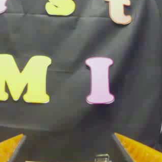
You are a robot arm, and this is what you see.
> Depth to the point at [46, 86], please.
~94.7 centimetres
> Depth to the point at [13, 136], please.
~87.5 centimetres
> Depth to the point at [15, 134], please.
~88.0 centimetres
